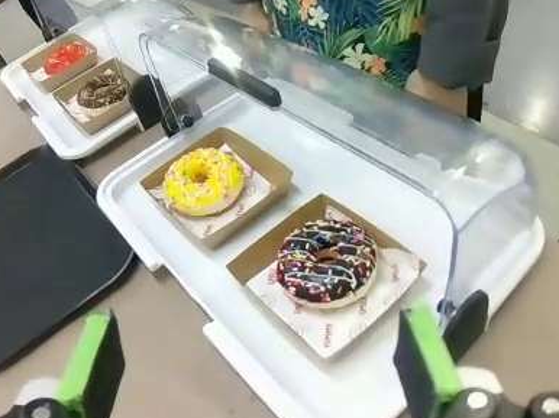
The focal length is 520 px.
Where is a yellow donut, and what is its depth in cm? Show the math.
Position in the image: (203, 182)
Opposite edges: (168, 200), (239, 165)
Size in pixels = √((239 - 168)² + (200 - 165)²) = 79 px
Actual size ≈ 9.2 cm
Depth = focal length × actual size / size in pixels = 520 × 9.2 / 79 = 60.6 cm
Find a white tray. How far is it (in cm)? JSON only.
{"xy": [335, 404], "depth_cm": 39.6}
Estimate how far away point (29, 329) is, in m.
0.543
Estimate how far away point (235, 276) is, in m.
0.503
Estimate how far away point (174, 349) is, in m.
0.483
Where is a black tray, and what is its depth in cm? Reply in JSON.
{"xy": [26, 252], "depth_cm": 63.6}
